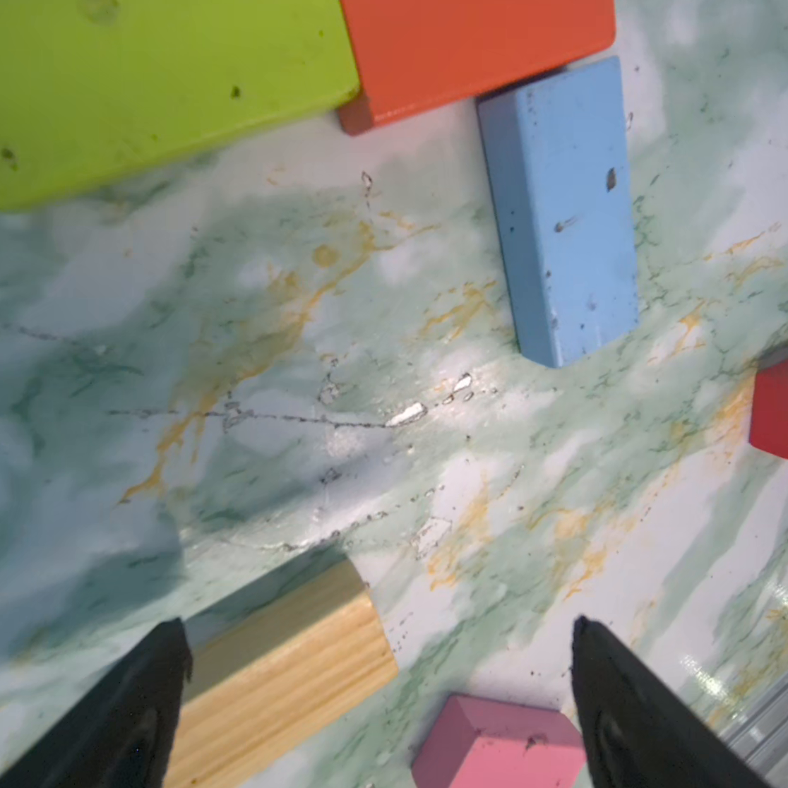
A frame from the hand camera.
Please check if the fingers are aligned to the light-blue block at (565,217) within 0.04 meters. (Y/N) N.
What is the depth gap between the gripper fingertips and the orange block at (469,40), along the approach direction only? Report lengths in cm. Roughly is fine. The axial distance from the jaws to the orange block at (469,40) is 4 centimeters.
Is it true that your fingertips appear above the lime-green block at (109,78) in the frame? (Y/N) N.
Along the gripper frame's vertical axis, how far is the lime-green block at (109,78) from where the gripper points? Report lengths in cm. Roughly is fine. For the arm to point straight at the lime-green block at (109,78), its up/down shift in the gripper frame is 9 centimeters up.
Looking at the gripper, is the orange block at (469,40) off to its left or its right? Aligning the TCP with the orange block at (469,40) requires a shift to the right.
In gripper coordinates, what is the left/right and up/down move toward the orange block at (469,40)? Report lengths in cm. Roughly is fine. The alignment correction needed for the orange block at (469,40) in the gripper frame is 2 centimeters right and 10 centimeters up.
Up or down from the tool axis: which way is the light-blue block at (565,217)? In the gripper's own frame, the vertical direction toward the light-blue block at (565,217) is up.
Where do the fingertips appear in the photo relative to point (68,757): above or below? In the photo, the fingertips are above point (68,757).
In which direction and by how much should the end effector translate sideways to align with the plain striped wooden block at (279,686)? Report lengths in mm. Laterally, the plain striped wooden block at (279,686) lies away from the gripper tips by 21 millimeters left.
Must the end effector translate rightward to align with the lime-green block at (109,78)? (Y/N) N.
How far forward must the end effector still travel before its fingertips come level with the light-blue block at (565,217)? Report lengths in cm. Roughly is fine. Along the gripper's pointing direction, the light-blue block at (565,217) lies ahead of the fingertips by 5 centimeters.
